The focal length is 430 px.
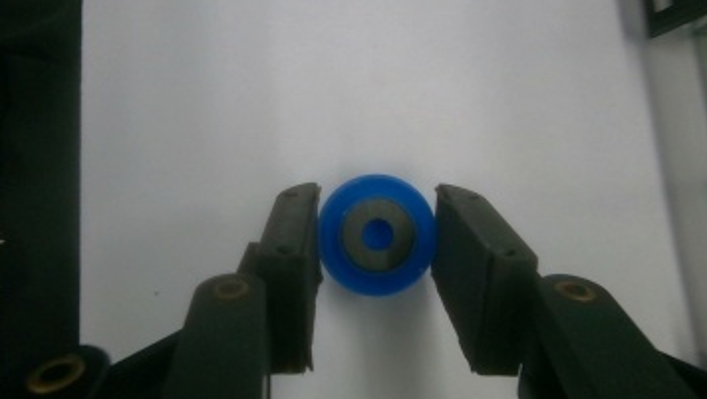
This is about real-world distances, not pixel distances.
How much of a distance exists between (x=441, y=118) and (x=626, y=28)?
0.07 meters

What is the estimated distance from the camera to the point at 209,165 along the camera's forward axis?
0.13 meters

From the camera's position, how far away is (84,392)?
0.169ft

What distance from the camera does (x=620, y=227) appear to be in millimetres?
129

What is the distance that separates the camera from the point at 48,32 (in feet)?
0.63

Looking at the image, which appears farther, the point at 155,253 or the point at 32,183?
the point at 32,183

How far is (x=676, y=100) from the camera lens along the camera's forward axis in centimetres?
13.4

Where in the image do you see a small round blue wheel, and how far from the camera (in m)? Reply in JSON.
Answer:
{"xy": [374, 235], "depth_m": 0.094}

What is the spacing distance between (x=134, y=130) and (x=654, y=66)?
0.16 m

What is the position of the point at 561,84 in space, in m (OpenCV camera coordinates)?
(0.064, -0.036, 0.134)

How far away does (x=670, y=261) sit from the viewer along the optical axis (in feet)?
0.42

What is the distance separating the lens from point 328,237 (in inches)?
3.69

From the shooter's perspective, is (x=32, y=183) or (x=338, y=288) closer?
(x=338, y=288)

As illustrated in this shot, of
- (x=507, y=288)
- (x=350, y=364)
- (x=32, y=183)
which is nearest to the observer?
(x=507, y=288)

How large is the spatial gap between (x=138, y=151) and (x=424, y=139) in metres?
0.09

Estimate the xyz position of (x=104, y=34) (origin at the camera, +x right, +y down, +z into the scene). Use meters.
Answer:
(-0.078, -0.051, 0.130)

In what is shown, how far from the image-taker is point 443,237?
3.61 inches

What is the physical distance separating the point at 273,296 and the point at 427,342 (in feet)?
0.22
